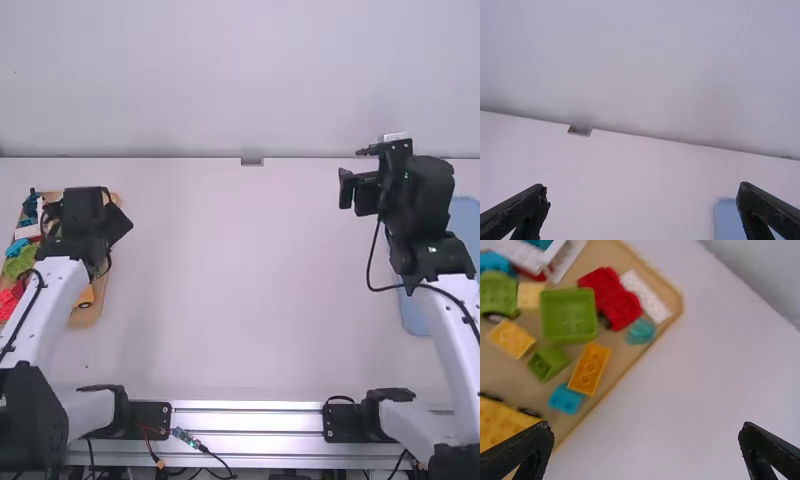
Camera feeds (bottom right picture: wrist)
What is the depth value of the smaller yellow brick @ (512, 337) in centimeters? Answer in JSON.
Answer:
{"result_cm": 24.0}
How much distance lies between the green open box @ (569, 315) and the small green block @ (549, 361), point to point in centimeters? Answer in JSON.
Answer:
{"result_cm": 6.6}
How far off is the spot at (774, 277) from whoever took this picture in centimeters? Answer in JSON.
Answer:
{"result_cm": 35.5}
Estimate the camera's range to the spot at (497, 265). (in centimeters) Answer in JSON.
Answer:
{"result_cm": 25.1}
I need the actual distance from the spot at (774, 277) to the white plate @ (646, 296), not the on-screen one. (in centimeters) Answer in JSON.
Answer:
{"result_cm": 24.8}
Please verify whether the lens is less than 40 cm from the orange-yellow brick @ (588, 369). Answer in JSON.
Answer:
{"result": true}
Compute the depth of the white plate @ (646, 296) in camera coordinates. (in centimeters) Answer in JSON.
Answer:
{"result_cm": 30.2}
